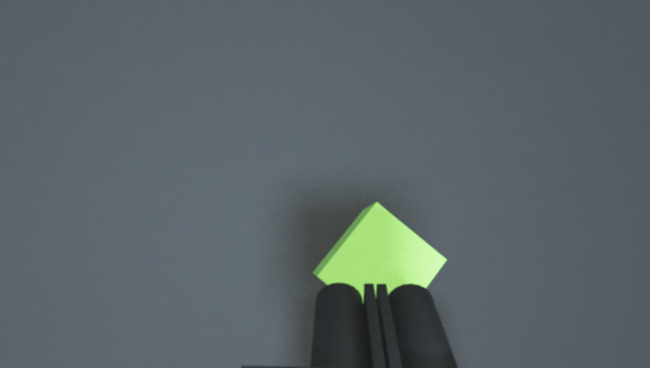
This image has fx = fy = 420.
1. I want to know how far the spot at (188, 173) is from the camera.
~173 mm.
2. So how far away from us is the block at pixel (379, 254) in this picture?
~149 mm.
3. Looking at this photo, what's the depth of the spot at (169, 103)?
~177 mm.
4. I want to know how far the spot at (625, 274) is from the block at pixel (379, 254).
~117 mm.
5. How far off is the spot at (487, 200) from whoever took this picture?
~183 mm.
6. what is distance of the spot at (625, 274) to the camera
~184 mm.
